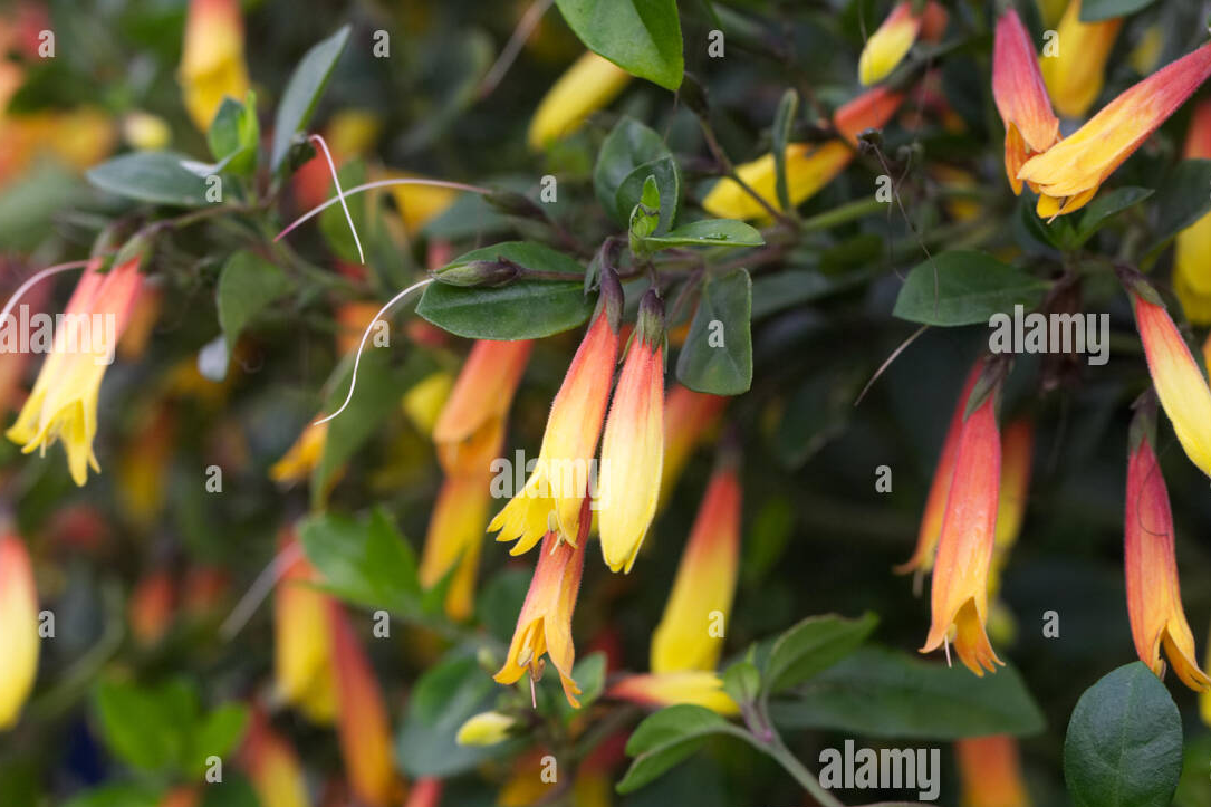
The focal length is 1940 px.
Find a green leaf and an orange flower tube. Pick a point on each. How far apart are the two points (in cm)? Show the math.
Green leaf: pixel (911, 699), depth: about 16.7 cm
Orange flower tube: pixel (967, 543), depth: about 14.2 cm
Difference across the image: about 1.4 cm
Depth difference = 16.7 - 14.2 = 2.5 cm
Distance = sqrt(difference across the image^2 + depth difference^2) = sqrt(1.4^2 + 2.5^2) = 2.9 cm
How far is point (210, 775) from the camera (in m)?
0.207
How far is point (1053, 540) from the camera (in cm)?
22.0
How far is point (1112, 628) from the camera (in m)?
0.207
